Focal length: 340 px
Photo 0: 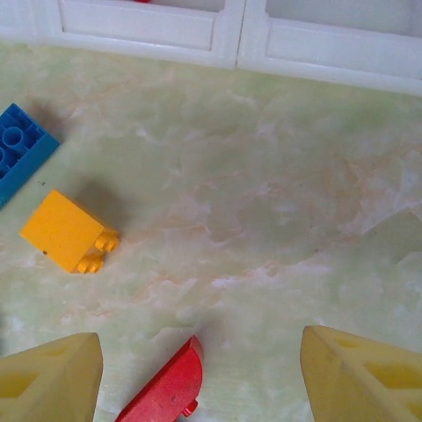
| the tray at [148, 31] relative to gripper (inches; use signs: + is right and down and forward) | -1.1, -3.3, 6.1 |
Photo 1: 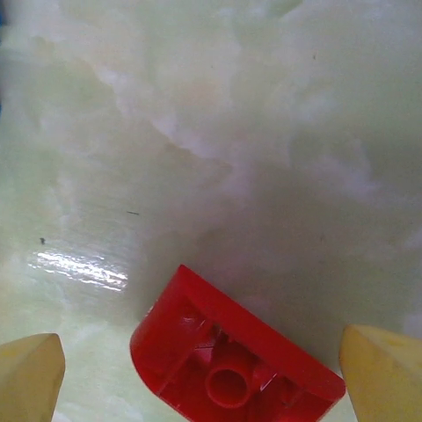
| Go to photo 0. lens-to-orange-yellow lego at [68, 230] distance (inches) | 7.4 |
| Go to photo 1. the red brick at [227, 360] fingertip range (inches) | 0.4 |
